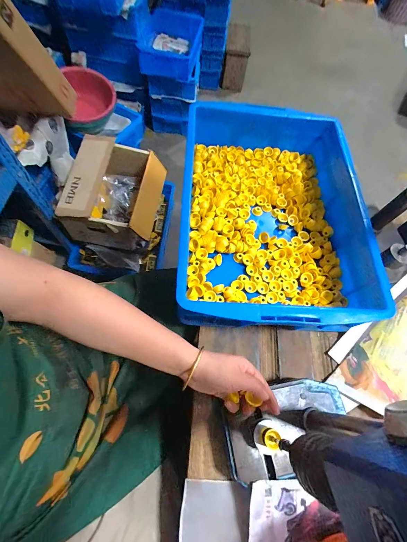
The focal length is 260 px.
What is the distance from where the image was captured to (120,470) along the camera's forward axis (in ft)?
1.391

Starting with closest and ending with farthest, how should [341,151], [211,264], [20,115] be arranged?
[211,264]
[341,151]
[20,115]

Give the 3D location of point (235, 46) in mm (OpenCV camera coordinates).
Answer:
(219, -1554, 1798)

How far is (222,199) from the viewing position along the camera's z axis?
59.1 cm

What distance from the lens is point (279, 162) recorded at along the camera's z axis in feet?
2.151

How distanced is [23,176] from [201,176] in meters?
0.467

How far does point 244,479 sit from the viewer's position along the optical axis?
36.7 cm

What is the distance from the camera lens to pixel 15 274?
0.275m

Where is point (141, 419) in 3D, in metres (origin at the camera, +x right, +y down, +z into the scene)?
(-0.110, 0.265, 0.463)

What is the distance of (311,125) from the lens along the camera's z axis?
615 millimetres

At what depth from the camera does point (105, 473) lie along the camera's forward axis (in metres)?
0.408

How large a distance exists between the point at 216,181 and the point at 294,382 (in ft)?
1.490

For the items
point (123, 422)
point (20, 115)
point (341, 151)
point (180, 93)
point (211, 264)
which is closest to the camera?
point (123, 422)

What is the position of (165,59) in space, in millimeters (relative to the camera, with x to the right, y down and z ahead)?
(-153, -864, 1061)

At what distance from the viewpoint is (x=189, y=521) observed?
0.382m

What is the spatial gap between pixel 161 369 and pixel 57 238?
798 millimetres

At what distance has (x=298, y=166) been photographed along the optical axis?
25.82 inches

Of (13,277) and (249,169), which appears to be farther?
(249,169)

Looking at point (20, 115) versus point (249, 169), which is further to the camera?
point (20, 115)

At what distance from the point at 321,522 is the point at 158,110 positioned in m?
1.555

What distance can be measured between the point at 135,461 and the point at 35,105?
0.961 metres

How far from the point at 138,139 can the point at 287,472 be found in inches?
47.74
